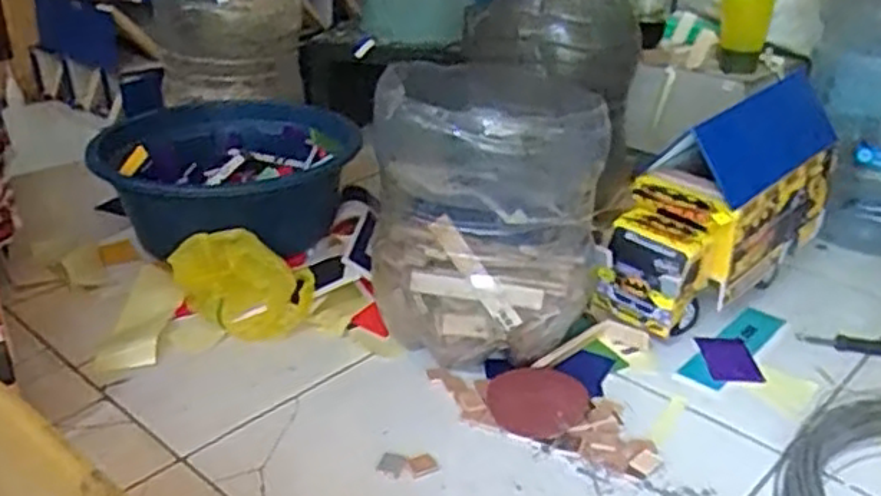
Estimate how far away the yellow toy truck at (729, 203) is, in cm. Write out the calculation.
Edges: (592, 299), (833, 163)
True span ~ 32.9 cm
Span in the image = sqrt((833 - 592)**2 + (299 - 163)**2) = 277 px
Focal length ~ 820 px
Distance from the camera = focal length * true span / span in the image = 820 * 32.9 / 277 = 97.4 cm
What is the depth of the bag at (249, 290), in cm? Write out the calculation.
Edges: (180, 243), (302, 323)
True span ~ 16.6 cm
Span in the image = sqrt((302 - 180)**2 + (323 - 243)**2) = 146 px
Distance from the camera = focal length * true span / span in the image = 820 * 16.6 / 146 = 93.2 cm
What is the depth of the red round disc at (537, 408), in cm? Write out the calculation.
Edges: (484, 402), (590, 402)
True span ~ 10.4 cm
Span in the image = 590 - 484 = 106 px
Distance from the camera = focal length * true span / span in the image = 820 * 10.4 / 106 = 80.5 cm
